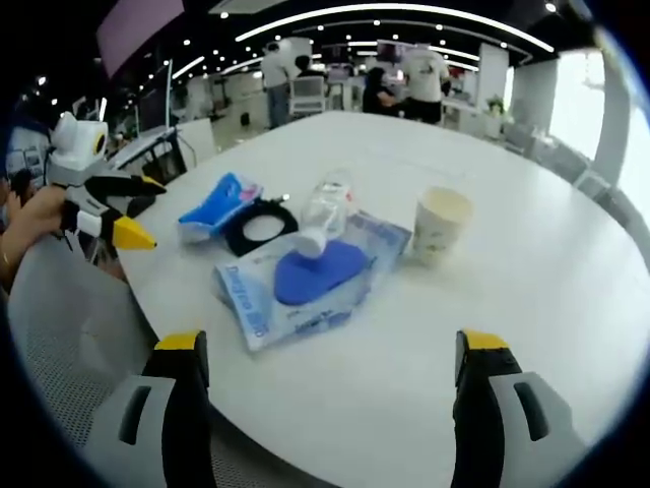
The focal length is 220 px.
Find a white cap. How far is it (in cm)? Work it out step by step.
Position in the image: (310, 241)
Endpoints: (295, 243), (326, 243)
Size in the image = 326 - 295 = 31 px
Actual size ≈ 3.4 cm
Distance from the camera = focal length * actual size / size in the image = 220 * 3.4 / 31 = 24.1 cm
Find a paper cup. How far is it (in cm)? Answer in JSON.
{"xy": [445, 210], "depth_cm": 19.9}
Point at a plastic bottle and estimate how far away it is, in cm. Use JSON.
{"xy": [326, 212], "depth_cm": 25.1}
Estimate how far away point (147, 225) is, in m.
0.342
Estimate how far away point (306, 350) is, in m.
0.177
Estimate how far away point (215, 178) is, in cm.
46.2
